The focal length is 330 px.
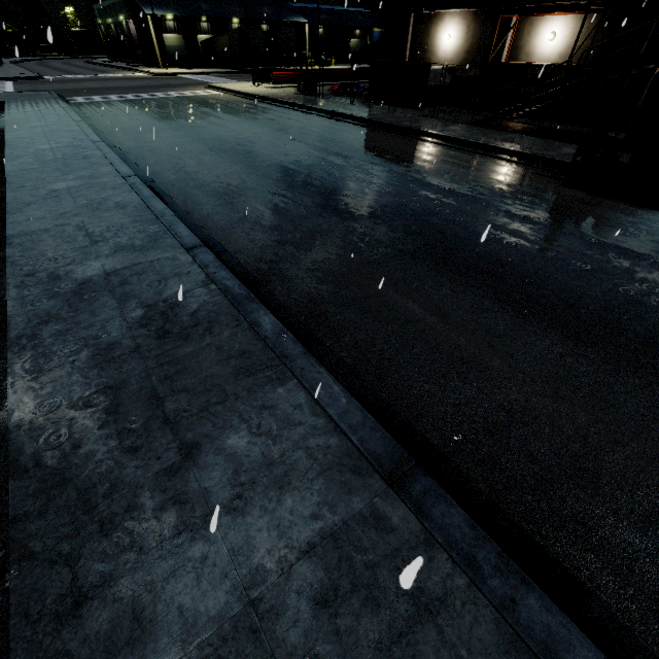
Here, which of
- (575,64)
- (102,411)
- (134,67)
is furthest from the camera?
(134,67)

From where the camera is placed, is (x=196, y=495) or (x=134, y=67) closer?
(x=196, y=495)

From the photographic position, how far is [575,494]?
2.93 metres

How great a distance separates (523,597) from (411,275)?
14.6 ft

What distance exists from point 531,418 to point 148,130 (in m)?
18.3

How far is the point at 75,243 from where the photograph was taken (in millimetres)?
5914

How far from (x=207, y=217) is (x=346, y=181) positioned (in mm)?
4246

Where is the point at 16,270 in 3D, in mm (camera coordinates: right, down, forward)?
(-4939, -936, 5207)

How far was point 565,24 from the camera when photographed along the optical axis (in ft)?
57.3

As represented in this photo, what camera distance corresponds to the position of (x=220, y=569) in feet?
7.45

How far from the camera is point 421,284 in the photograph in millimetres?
5488

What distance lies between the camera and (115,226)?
6.49 metres

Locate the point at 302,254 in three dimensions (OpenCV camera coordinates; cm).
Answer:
(-52, -141, 623)

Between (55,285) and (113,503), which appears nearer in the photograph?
(113,503)

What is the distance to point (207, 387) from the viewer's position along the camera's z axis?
3471 mm

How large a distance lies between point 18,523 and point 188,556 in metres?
1.36

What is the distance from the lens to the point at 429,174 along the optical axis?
10188 millimetres

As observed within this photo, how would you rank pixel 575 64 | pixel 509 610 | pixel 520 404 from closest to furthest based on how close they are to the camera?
pixel 509 610 → pixel 520 404 → pixel 575 64

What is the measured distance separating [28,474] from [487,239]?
7.70 metres

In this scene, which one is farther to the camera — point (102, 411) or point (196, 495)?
point (102, 411)

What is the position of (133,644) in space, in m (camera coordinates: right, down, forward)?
(-1.18, 1.90, 1.99)

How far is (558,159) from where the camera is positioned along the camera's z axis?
1061 cm

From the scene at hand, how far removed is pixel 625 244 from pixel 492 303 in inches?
159
